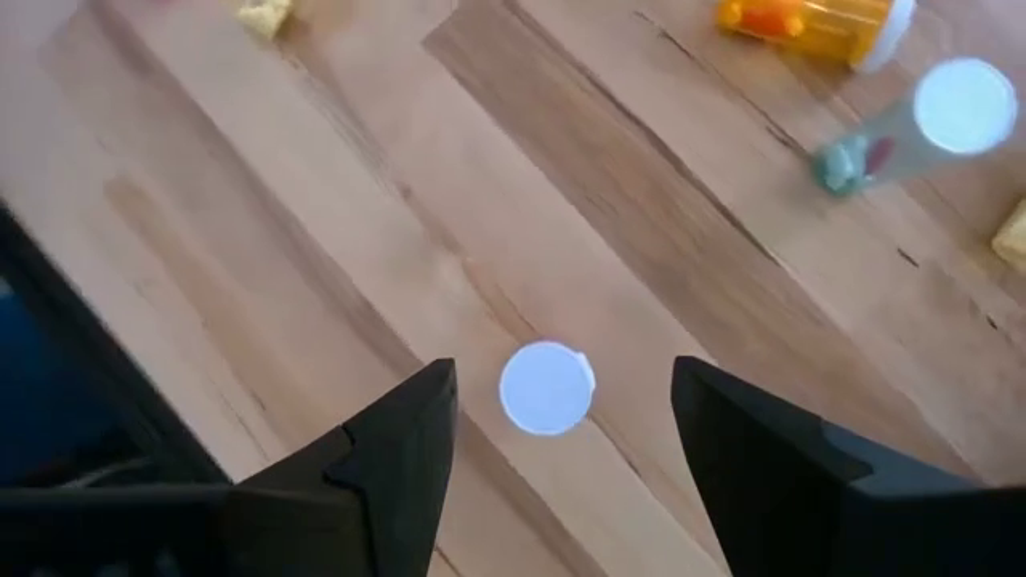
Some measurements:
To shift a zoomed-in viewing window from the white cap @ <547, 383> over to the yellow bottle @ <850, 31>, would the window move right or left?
right
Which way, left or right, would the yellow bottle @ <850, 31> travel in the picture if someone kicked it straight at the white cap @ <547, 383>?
left
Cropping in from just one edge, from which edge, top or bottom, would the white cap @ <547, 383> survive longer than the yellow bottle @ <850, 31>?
top
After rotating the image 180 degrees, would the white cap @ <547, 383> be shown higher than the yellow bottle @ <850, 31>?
yes
